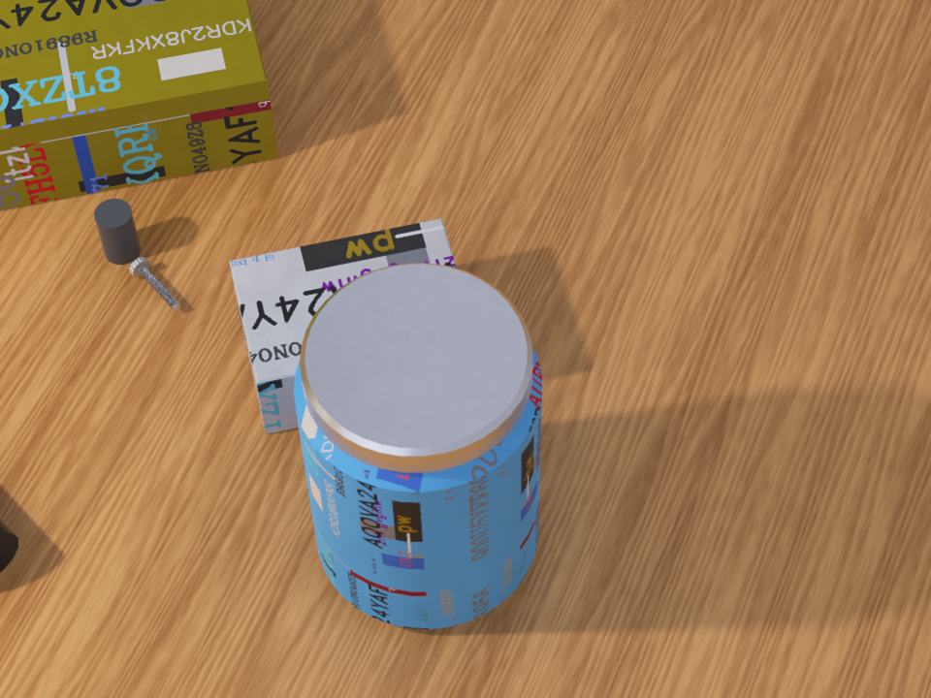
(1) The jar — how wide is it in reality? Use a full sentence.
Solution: The jar measures 86 millimetres across.
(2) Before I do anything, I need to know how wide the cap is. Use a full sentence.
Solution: The breadth of the cap is about 16 millimetres.
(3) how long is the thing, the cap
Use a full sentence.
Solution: End to end, the cap spans about 31 millimetres.
